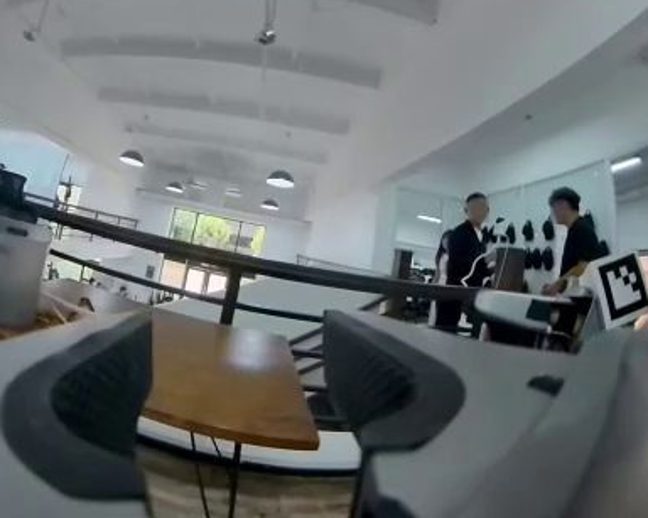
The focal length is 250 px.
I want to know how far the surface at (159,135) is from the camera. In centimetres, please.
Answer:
455
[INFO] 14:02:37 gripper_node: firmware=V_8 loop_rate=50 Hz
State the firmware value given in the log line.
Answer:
V_8
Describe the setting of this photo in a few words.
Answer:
Bright, white-walled indoor space
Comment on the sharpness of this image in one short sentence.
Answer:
The image is soft and somewhat blurry.
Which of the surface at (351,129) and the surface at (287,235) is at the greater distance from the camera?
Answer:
surface at (287,235)
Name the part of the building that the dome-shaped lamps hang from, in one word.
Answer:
Ceiling
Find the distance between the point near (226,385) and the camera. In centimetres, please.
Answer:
57
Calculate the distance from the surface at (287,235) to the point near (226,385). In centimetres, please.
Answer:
634
